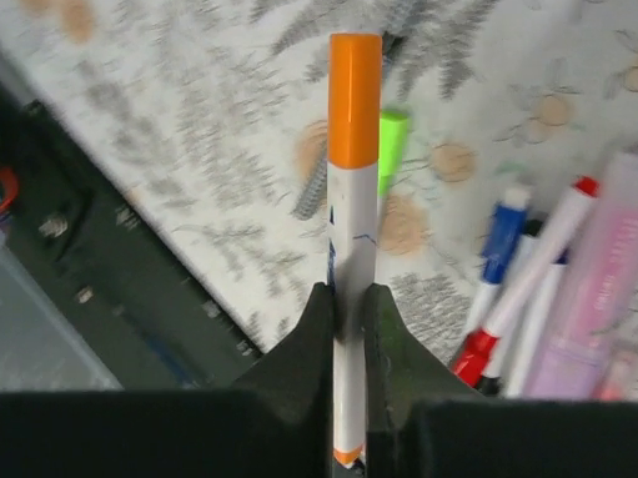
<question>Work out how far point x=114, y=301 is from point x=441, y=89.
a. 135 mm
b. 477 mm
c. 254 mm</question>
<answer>c. 254 mm</answer>
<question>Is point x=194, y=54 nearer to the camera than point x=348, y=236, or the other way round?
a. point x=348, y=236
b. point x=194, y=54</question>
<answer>a. point x=348, y=236</answer>
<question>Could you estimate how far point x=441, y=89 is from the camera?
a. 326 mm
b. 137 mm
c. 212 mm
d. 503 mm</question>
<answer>c. 212 mm</answer>
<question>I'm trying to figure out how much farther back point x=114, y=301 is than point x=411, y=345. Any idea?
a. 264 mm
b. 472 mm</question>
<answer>a. 264 mm</answer>
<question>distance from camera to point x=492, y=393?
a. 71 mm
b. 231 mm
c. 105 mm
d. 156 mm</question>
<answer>b. 231 mm</answer>
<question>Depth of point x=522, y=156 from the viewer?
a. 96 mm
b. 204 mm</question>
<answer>b. 204 mm</answer>
